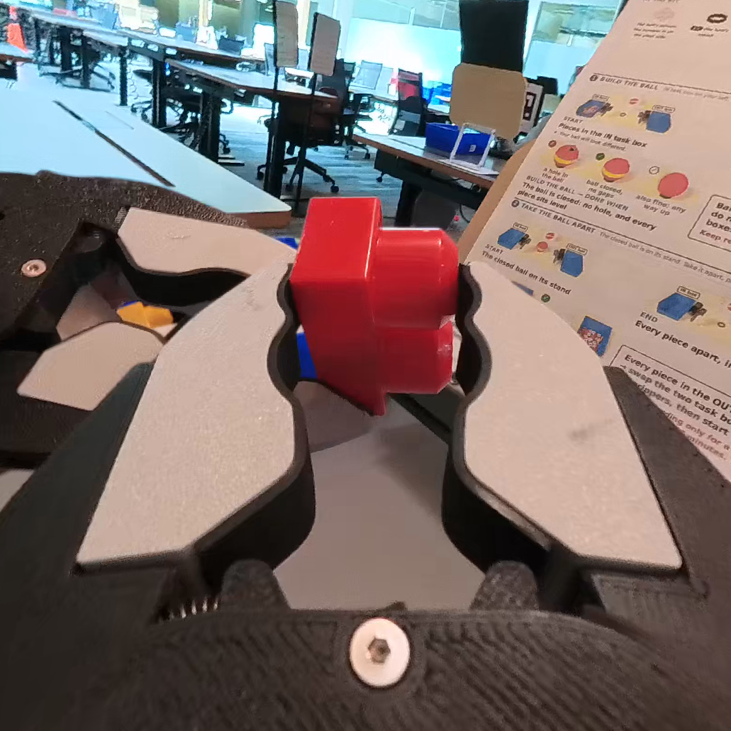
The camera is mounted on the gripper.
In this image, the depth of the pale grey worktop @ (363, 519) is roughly 41.0 cm.
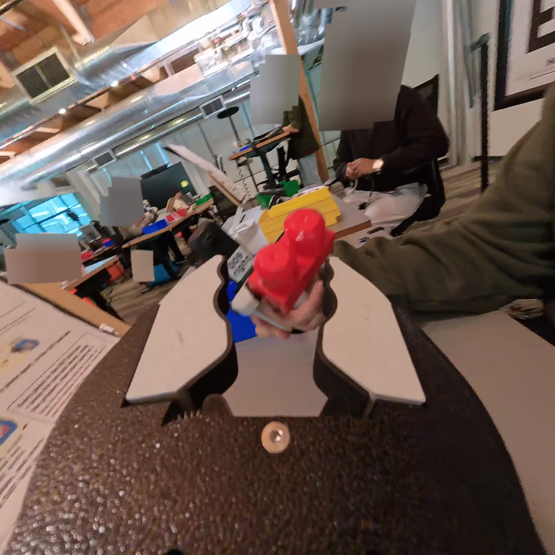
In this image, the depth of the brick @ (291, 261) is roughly 13.8 cm.
